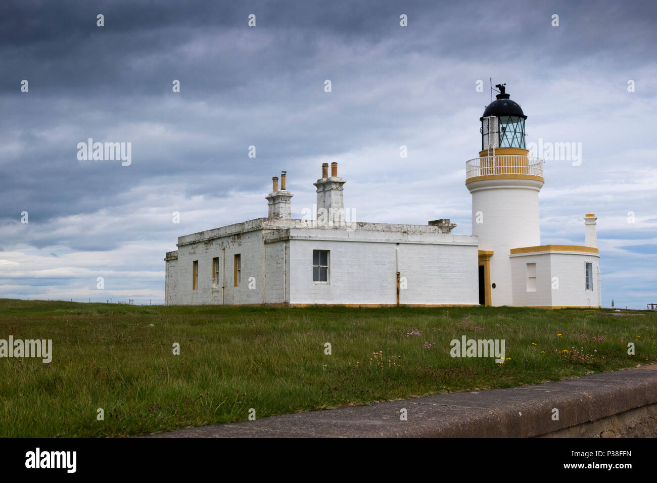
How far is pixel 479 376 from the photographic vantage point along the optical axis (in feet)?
23.2

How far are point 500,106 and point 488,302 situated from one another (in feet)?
31.8

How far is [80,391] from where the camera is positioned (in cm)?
566

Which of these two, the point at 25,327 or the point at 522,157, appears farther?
the point at 522,157

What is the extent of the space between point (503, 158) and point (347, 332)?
21.3 meters

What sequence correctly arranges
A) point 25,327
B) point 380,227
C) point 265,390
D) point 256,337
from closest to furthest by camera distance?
point 265,390
point 256,337
point 25,327
point 380,227

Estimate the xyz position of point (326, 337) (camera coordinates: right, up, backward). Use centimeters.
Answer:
(-4, -155, -1045)

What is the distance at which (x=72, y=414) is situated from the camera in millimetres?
4746

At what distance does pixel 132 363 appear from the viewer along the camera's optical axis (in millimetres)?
7258

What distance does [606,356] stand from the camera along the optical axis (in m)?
9.29

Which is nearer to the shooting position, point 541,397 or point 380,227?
point 541,397

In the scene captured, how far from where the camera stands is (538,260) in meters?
29.1

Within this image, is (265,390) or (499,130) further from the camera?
(499,130)

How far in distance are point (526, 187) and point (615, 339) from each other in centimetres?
2106

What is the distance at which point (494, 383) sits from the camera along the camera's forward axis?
22.4 ft

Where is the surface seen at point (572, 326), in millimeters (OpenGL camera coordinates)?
(5457, -1894, -14492)

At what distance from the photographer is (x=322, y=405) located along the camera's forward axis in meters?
5.48

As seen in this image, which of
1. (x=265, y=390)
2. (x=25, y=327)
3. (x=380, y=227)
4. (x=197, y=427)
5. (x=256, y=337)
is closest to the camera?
(x=197, y=427)

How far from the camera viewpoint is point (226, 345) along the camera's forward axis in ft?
30.8

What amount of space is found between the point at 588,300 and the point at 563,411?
2578 centimetres

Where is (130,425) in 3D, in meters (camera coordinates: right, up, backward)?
(-1.37, -1.27, -4.46)
